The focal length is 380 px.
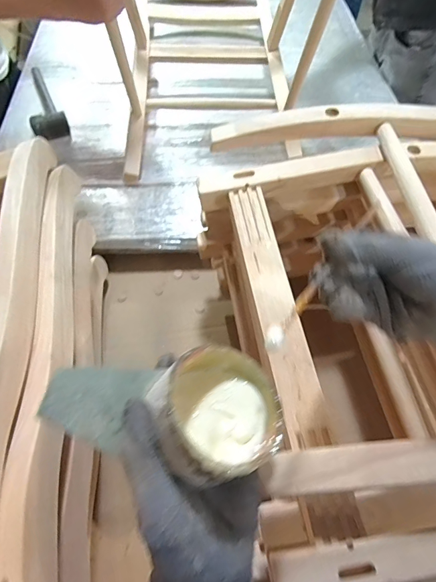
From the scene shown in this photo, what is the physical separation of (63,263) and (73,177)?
0.17 meters

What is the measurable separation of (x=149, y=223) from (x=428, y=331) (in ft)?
1.92

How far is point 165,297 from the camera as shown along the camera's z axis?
747 mm

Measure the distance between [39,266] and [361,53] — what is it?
1212 millimetres

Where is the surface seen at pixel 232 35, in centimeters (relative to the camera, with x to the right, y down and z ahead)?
(4.3, -77.5, 114.1)

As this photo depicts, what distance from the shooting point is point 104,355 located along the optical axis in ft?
2.13

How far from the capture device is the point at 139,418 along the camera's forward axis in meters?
0.23

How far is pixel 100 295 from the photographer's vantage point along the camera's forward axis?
0.69 m

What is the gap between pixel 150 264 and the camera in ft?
2.57

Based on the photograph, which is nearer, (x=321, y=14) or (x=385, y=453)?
(x=385, y=453)

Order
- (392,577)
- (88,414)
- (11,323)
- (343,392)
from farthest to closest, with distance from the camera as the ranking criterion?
(343,392) > (11,323) > (392,577) > (88,414)

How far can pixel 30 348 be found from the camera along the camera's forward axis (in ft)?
1.45

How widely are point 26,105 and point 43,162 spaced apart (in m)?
0.52

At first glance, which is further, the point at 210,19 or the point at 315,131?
the point at 210,19

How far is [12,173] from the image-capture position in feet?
1.68

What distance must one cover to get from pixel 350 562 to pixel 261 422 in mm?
150

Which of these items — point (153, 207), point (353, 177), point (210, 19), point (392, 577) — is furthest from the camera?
point (210, 19)

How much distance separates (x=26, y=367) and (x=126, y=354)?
24.1 cm

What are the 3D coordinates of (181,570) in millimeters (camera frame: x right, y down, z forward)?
(-21, 157, 211)

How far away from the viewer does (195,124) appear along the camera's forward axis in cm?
92.3

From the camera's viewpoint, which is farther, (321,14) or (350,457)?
(321,14)

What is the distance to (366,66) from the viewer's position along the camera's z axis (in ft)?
3.68

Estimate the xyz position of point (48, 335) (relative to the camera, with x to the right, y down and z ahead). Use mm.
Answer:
(-204, 54, 452)
